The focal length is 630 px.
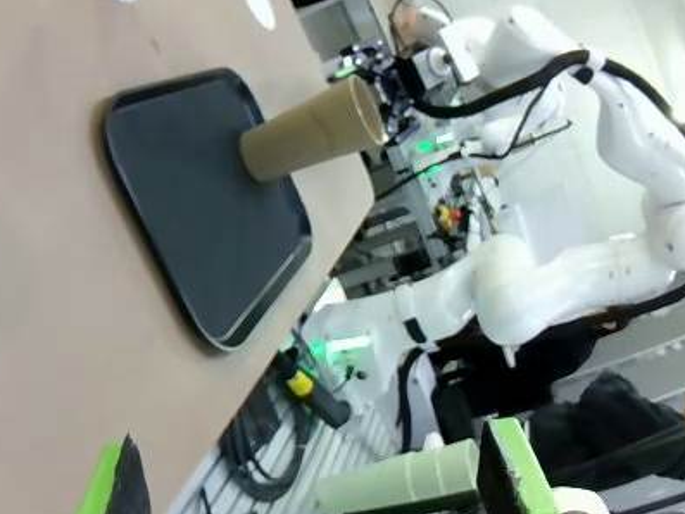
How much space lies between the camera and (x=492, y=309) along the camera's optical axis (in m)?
0.998

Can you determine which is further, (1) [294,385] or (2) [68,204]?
(1) [294,385]

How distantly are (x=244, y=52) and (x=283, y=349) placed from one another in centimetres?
44.1

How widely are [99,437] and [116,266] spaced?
0.141 metres

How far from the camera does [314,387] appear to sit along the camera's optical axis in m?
0.963

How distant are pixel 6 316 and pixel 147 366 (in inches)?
5.48

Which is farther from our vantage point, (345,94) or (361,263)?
(361,263)

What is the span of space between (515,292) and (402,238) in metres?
2.154

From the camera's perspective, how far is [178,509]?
2.151ft

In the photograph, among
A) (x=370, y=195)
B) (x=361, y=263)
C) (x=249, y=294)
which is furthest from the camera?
(x=361, y=263)

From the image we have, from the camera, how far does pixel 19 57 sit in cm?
43.3

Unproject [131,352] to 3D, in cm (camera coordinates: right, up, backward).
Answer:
(-16.2, -7.6, -46.6)

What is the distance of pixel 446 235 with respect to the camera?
262.7cm

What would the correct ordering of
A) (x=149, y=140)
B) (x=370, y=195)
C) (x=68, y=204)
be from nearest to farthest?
(x=68, y=204) < (x=149, y=140) < (x=370, y=195)

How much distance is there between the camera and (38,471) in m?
0.347

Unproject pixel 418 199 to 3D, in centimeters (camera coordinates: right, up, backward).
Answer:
(32.8, 24.5, -268.6)

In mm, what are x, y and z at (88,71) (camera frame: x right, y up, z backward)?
(-224, 165, -511)

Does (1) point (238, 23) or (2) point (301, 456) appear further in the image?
(2) point (301, 456)

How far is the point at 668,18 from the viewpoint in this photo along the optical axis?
4104 millimetres

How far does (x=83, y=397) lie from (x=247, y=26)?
0.664 meters

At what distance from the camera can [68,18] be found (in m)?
0.502

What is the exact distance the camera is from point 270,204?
77.0 centimetres

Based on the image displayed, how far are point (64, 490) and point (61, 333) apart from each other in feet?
0.357
